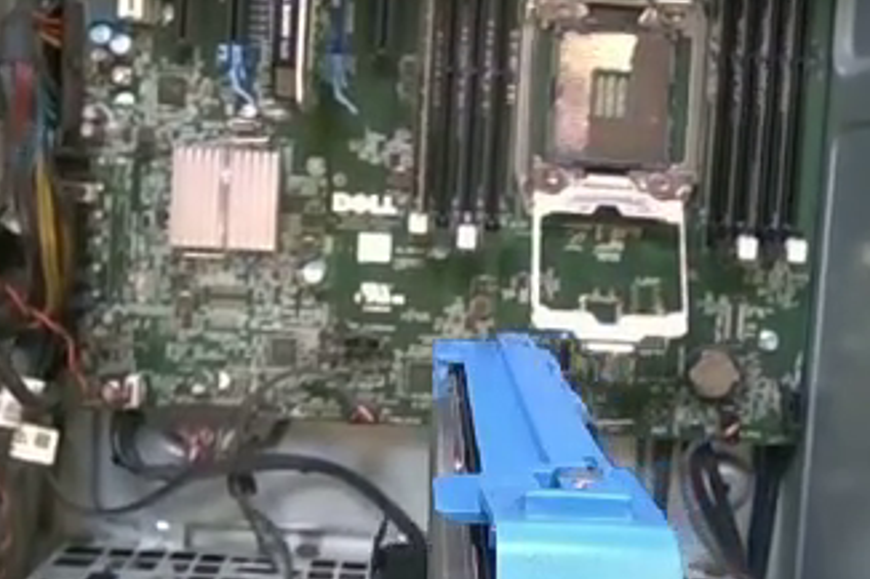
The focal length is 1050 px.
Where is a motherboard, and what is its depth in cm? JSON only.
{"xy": [447, 25], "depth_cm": 43.3}
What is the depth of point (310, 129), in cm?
43.8
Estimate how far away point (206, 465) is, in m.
0.444
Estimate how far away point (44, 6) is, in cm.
40.4
